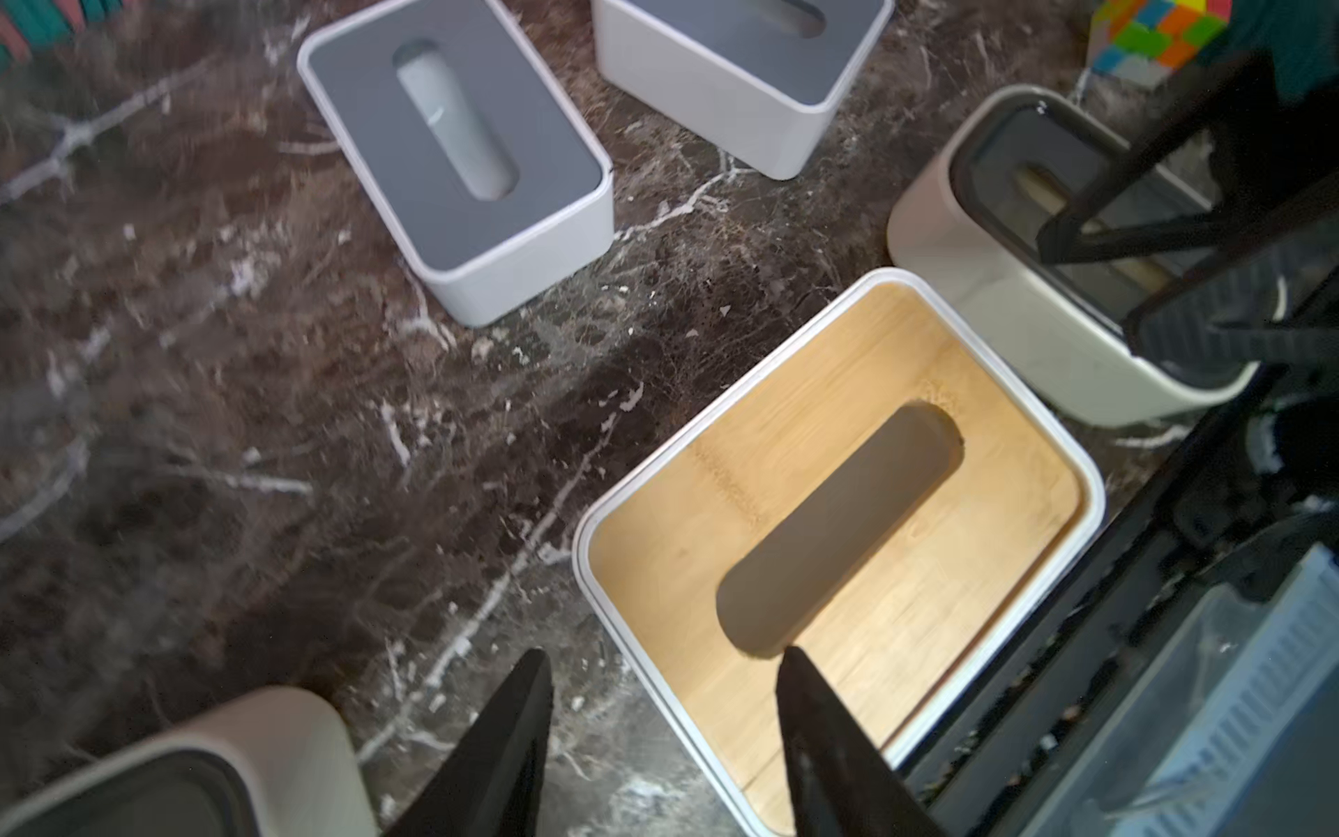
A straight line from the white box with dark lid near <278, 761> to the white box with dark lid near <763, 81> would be 42 centimetres long.
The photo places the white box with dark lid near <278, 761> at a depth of 20 centimetres.
